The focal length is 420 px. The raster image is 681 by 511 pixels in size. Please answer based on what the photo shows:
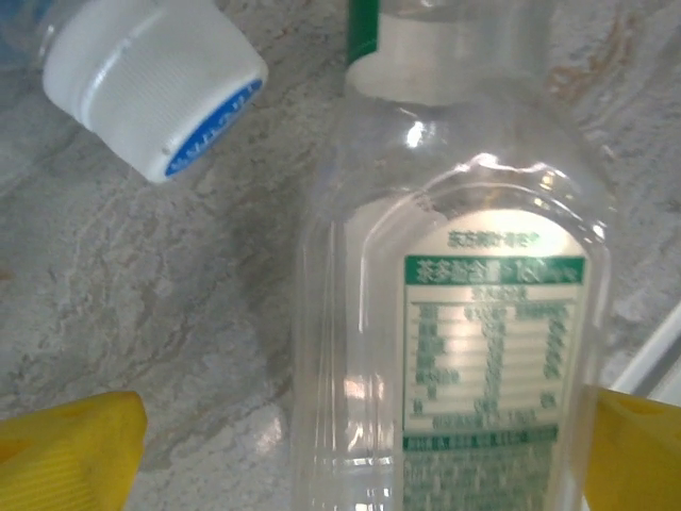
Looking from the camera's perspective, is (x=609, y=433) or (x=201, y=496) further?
(x=201, y=496)

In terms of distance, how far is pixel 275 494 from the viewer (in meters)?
0.122

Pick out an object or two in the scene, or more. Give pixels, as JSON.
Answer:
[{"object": "green-printed label", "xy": [458, 319]}]

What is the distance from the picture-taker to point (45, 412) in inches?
3.08

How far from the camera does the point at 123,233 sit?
103mm

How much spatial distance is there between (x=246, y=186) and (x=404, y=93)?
0.047 metres

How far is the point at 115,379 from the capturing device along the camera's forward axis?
4.26 inches

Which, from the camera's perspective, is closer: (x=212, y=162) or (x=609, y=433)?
(x=609, y=433)

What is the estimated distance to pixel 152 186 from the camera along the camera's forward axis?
10.2 centimetres

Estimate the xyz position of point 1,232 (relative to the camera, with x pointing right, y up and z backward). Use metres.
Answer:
(-0.082, 0.006, -0.098)

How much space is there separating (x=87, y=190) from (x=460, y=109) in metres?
0.096

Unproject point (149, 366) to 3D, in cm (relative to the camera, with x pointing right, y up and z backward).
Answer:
(-5.2, -2.9, -10.9)

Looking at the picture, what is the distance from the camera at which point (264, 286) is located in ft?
0.364

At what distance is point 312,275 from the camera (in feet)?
0.363

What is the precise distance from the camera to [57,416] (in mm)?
76

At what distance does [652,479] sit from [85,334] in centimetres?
12.3

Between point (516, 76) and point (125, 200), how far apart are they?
0.108 meters
